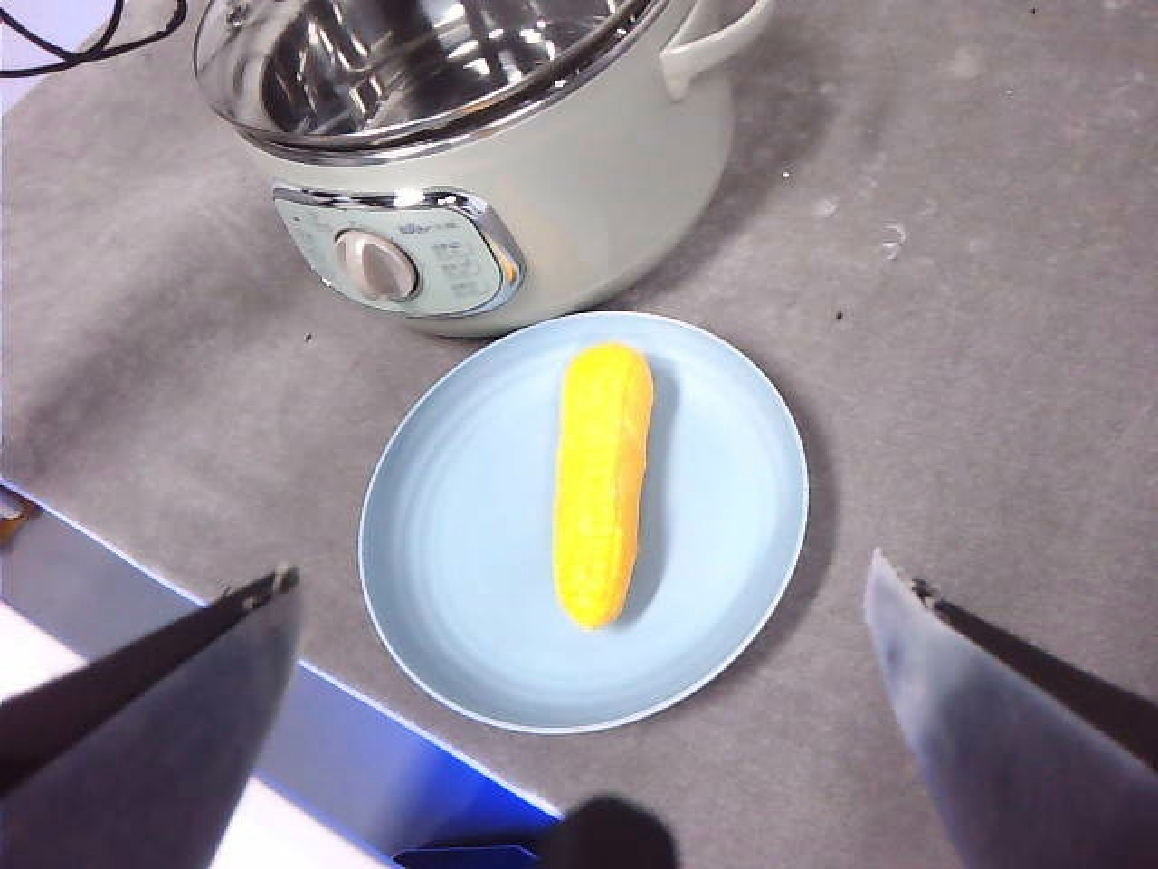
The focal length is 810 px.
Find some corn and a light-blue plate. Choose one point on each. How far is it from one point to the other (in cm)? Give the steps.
Corn: at (608, 390), depth: about 36.5 cm
Light-blue plate: at (467, 616), depth: about 36.3 cm
Difference across the image: about 11.9 cm
Depth difference = 36.5 - 36.3 = 0.2 cm
Straight-line distance = sqrt(difference across the image^2 + depth difference^2) = sqrt(11.9^2 + 0.2^2) = 11.9 cm
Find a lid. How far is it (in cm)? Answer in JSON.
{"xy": [308, 73], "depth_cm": 44.8}
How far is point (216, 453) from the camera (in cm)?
46.0
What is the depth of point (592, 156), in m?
0.35
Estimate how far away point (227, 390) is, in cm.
48.5
